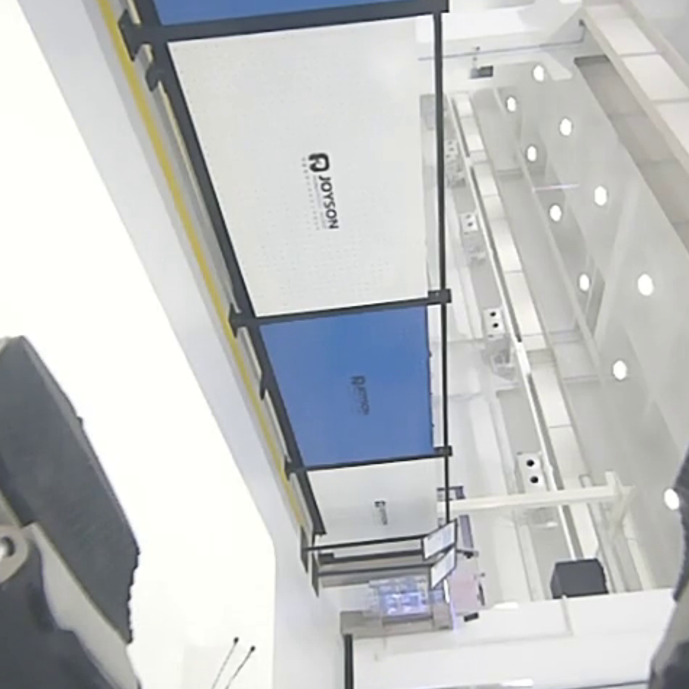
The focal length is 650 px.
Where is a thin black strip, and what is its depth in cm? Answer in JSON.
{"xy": [417, 5], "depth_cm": 199.2}
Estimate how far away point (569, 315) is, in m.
6.684
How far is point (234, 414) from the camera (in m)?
2.686
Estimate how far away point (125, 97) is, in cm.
208.6
